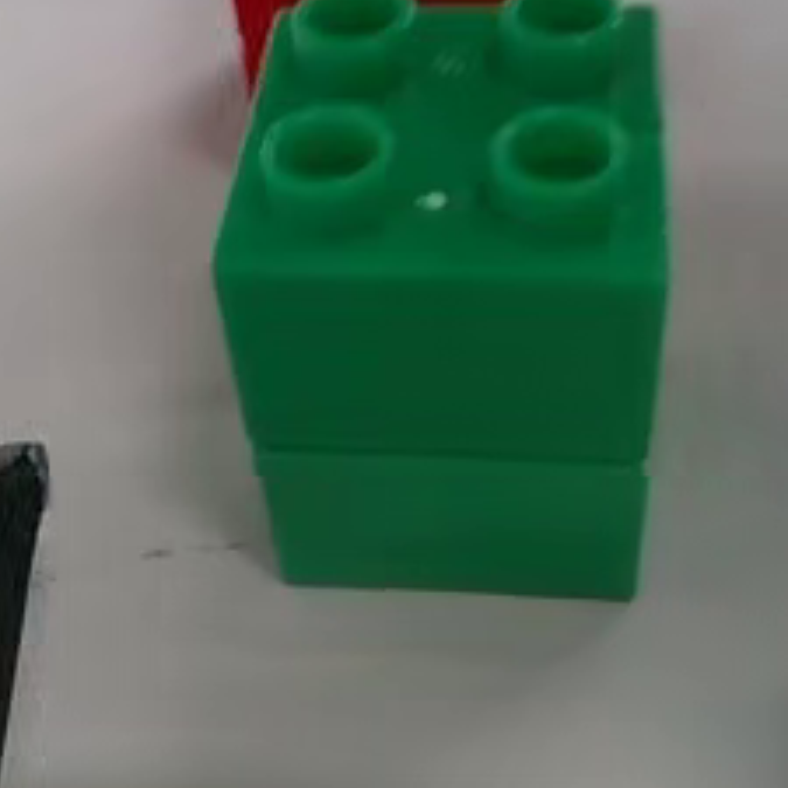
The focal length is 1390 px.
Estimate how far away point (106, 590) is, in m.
0.115
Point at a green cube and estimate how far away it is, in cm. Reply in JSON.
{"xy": [443, 225], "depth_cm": 9.2}
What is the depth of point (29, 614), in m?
0.108
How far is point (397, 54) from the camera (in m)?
0.100
